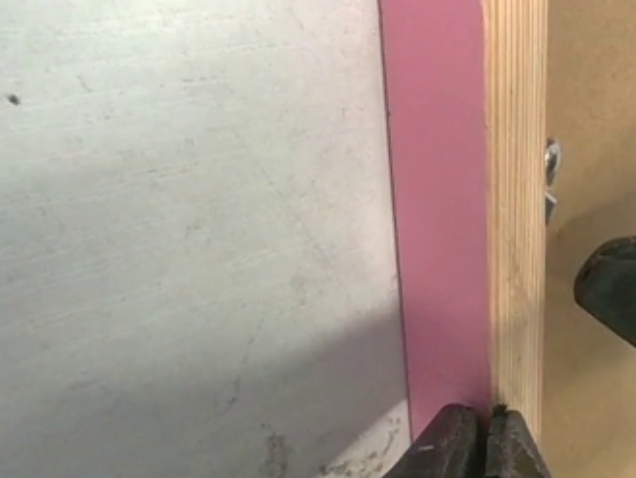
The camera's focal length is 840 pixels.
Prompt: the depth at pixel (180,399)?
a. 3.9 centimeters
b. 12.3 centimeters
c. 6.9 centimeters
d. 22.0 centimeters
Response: b. 12.3 centimeters

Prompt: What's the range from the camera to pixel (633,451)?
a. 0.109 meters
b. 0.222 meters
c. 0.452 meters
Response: b. 0.222 meters

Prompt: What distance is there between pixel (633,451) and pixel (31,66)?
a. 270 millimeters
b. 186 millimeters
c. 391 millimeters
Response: b. 186 millimeters

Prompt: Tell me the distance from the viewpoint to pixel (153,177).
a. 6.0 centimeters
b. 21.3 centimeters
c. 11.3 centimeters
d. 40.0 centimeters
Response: c. 11.3 centimeters

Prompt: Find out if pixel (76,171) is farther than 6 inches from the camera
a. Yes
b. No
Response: b. No

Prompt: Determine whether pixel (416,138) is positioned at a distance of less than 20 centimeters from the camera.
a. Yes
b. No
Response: a. Yes

